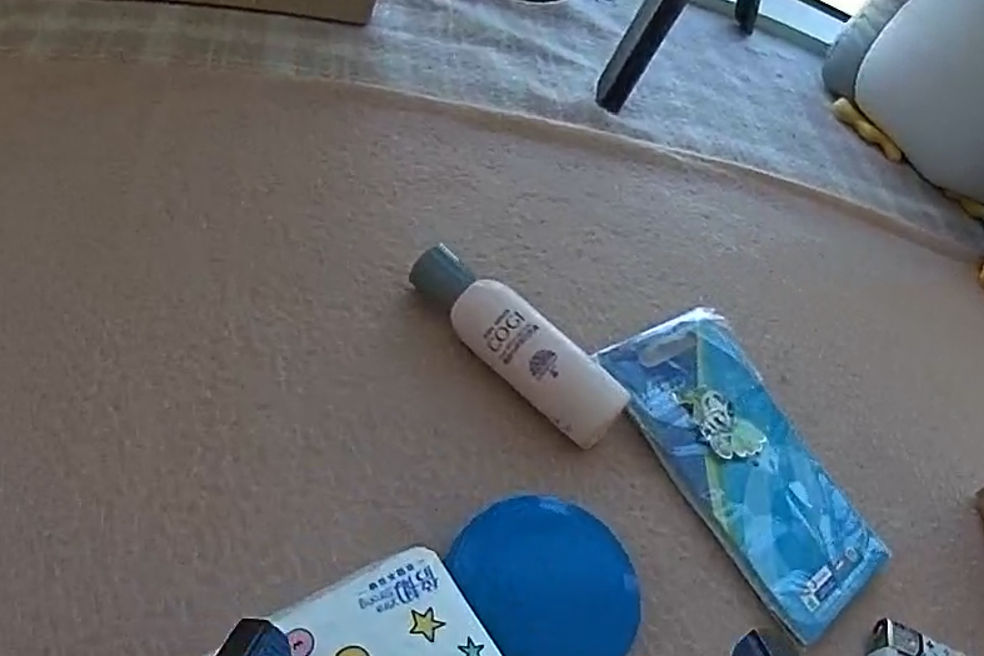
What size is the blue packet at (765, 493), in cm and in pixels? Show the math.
Real size ~ 10.8 cm
Endpoints: (648, 329), (845, 606)
Size in pixels = sqrt((845 - 648)**2 + (606 - 329)**2) = 340 px
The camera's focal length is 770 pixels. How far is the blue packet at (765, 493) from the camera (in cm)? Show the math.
Depth = focal length * real size / size in pixels = 770 * 10.8 / 340 = 24.5 cm
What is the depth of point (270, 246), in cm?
21.7
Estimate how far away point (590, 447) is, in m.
0.221
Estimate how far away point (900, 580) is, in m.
0.241
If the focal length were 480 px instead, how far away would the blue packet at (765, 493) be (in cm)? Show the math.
Depth = focal length * real size / size in pixels = 480 * 10.8 / 340 = 15.2 cm
